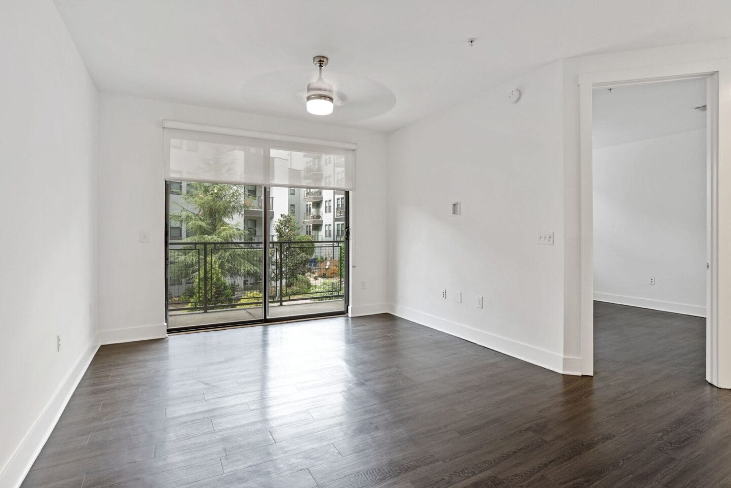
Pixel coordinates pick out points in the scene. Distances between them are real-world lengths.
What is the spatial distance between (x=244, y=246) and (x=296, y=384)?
2.43 meters

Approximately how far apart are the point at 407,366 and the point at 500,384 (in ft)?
2.53

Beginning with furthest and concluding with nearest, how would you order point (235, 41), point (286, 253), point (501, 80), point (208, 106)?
point (286, 253) → point (208, 106) → point (501, 80) → point (235, 41)

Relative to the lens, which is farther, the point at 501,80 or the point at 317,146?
the point at 317,146

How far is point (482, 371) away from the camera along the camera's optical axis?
3.17 m

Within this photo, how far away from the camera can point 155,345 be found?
388 centimetres

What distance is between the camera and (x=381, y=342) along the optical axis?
4000 mm

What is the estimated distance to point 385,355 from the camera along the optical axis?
3.55 metres

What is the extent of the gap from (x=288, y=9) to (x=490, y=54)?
163 centimetres

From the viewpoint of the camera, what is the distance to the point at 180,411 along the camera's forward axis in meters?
2.44

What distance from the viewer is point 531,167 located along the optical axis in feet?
11.2

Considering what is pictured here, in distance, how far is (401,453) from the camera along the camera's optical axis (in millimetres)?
1972

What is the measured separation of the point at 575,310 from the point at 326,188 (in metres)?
3.23

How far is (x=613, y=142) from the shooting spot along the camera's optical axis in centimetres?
602

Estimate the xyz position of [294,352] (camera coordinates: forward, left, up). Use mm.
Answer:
(3621, 672, -1033)

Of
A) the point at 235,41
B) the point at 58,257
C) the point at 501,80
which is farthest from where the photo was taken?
the point at 501,80

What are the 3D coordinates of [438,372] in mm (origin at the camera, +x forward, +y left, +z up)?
(3146, -605, -1056)

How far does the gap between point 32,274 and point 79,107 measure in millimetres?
1766

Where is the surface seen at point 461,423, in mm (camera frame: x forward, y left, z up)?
(2291, -574, -1077)

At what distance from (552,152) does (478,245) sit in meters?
1.17

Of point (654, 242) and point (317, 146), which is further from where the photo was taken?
point (654, 242)

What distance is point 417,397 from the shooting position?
8.70ft

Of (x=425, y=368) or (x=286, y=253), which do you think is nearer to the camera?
(x=425, y=368)
